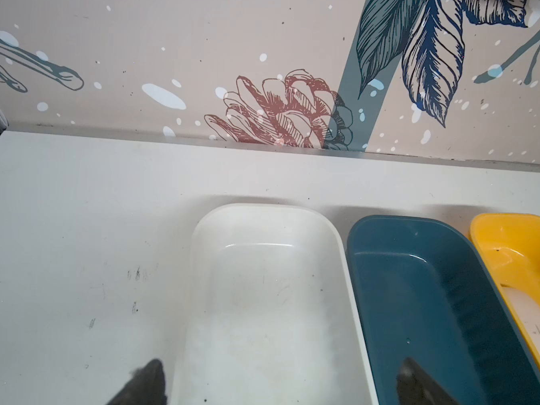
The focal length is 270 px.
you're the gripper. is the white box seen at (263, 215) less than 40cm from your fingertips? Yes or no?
Yes.
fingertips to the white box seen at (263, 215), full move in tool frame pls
Left 1.9cm / down 5.7cm / forward 22.8cm.
